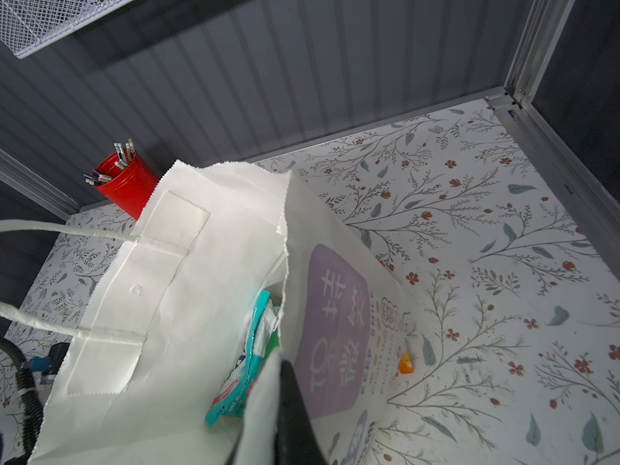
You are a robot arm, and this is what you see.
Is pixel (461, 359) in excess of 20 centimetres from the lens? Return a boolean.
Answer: True
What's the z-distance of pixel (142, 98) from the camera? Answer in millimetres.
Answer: 512 millimetres.
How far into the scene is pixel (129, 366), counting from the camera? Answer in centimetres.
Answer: 19.7 centimetres.
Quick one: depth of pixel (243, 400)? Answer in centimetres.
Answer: 27.3 centimetres.
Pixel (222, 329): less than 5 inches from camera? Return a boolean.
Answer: False
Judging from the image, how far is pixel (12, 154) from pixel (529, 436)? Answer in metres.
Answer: 1.110 metres.
